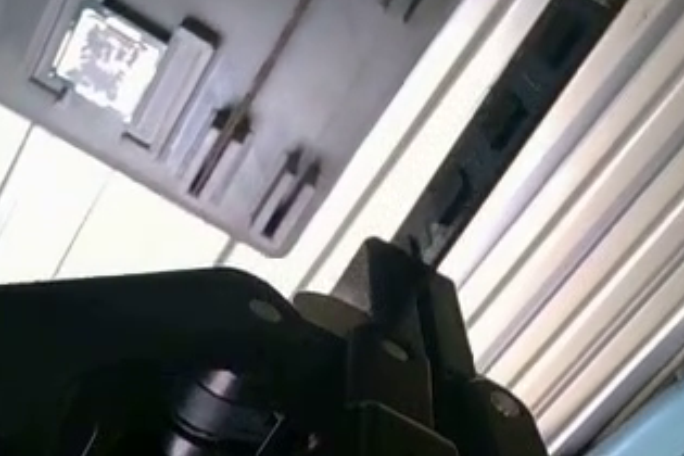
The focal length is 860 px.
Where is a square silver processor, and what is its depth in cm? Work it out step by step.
Location: (105, 61)
Endpoints: (66, 37), (149, 84)
Size in the image = √((149 − 66)² + (84 − 37)²) = 95 px
Real size ≈ 3.7 cm
Distance = focal length × real size / size in the image = 860 × 3.7 / 95 = 33.5 cm
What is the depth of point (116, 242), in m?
0.405
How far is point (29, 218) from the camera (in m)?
0.399
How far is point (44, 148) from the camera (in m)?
0.383
